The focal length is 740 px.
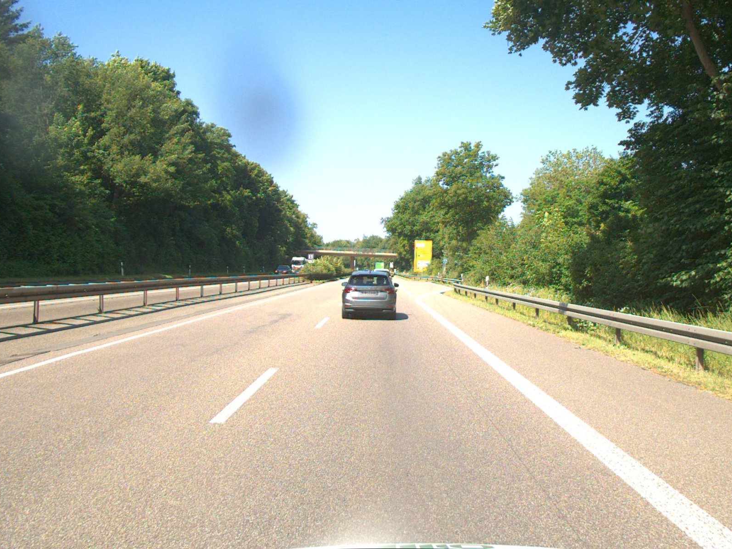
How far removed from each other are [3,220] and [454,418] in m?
46.0

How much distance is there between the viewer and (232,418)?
7739mm

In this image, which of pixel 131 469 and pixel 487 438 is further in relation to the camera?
pixel 487 438

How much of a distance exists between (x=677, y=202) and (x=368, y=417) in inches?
404

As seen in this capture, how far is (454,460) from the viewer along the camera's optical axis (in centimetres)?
604

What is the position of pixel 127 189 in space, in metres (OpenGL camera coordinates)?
(-21.52, 7.32, -67.81)

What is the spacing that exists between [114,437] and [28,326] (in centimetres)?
1159

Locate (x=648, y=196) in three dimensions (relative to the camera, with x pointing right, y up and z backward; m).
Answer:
(6.69, 1.77, -17.23)

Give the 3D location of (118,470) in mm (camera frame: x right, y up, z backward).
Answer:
(-1911, -1437, -5793)

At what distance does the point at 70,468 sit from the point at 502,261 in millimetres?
34995

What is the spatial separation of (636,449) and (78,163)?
208 feet

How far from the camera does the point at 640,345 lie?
1489cm

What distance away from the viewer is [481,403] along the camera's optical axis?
8.73 m

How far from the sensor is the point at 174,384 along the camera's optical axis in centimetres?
1001

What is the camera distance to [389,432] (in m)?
7.16

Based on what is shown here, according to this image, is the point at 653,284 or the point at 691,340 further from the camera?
the point at 653,284

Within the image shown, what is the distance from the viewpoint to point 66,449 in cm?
645

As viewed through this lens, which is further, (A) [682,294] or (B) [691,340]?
(A) [682,294]

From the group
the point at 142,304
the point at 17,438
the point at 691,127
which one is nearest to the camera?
the point at 17,438

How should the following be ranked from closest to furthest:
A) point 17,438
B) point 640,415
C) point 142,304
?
point 17,438 < point 640,415 < point 142,304

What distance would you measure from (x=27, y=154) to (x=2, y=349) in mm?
44143

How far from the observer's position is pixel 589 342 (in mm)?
15831

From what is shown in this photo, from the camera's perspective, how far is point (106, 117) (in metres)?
70.3
